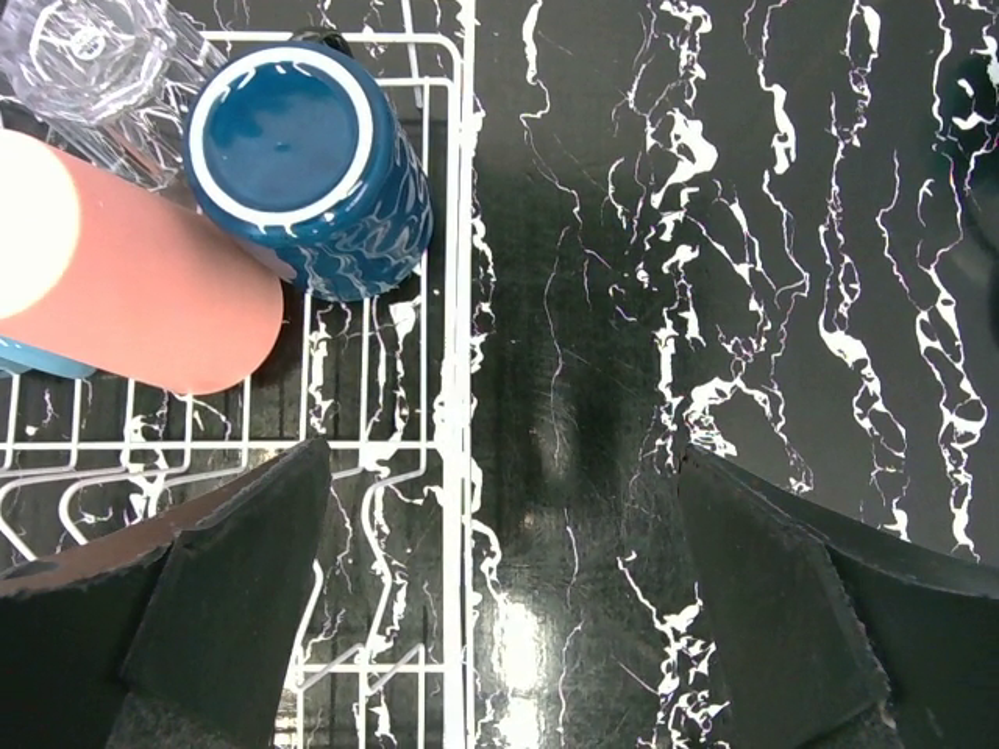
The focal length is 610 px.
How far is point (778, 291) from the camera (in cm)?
33.9
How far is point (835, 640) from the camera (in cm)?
7.7
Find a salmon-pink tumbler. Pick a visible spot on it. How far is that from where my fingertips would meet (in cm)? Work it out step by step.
Where the fingertips would meet: at (498, 460), depth ≈ 14.9 cm
Salmon-pink tumbler: at (122, 281), depth ≈ 20.3 cm
Ahead = object depth - fingertip depth = 20.3 - 14.9 = 5.4 cm
Right of the fingertips ≈ -12.6 cm
Down from the fingertips ≈ -5.3 cm
Straight-line distance = √(ahead² + right² + down²) = √(5.4² + (-12.6)² + (-5.3)²) = 14.7 cm
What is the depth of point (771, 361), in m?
0.34
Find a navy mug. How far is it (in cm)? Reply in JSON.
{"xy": [300, 159], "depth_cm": 22.8}
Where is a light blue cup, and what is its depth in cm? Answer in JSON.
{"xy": [19, 358], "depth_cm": 25.1}
